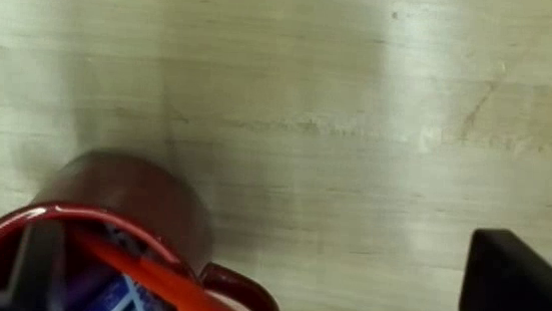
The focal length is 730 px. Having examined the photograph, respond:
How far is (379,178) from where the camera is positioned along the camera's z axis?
1.021 ft

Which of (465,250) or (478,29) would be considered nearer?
(478,29)

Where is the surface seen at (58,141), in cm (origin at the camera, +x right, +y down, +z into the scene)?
(-9.3, -0.6, 30.6)

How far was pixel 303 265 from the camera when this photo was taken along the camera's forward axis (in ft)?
1.06

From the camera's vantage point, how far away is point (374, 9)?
293mm

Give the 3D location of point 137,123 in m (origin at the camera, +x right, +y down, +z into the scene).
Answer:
(-0.058, -0.013, 0.304)

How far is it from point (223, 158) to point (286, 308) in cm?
7.3

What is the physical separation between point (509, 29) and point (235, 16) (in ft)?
0.33

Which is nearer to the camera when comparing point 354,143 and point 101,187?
point 101,187

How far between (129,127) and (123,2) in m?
0.05

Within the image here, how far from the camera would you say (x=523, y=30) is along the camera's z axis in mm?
296

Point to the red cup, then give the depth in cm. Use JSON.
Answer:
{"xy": [132, 186], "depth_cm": 27.1}

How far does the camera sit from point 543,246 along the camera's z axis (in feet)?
1.05

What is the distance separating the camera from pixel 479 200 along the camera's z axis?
31.4 centimetres

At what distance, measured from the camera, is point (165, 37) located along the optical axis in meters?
0.29

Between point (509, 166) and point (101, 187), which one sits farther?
point (509, 166)

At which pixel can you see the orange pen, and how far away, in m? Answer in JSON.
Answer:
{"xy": [192, 301], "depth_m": 0.222}

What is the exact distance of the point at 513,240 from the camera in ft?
0.53

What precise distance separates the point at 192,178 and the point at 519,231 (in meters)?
0.13
